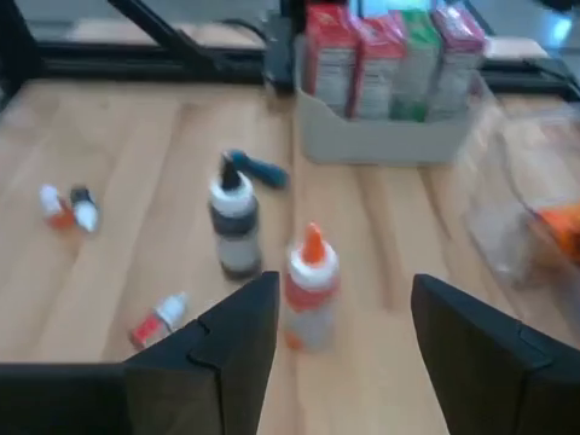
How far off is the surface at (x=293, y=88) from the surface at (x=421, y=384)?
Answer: Approximately 15 inches.
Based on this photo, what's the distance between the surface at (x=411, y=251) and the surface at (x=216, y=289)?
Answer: Approximately 7 inches.
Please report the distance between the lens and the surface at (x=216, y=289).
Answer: Approximately 13 inches.
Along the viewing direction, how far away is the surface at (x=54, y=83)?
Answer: Approximately 20 inches.
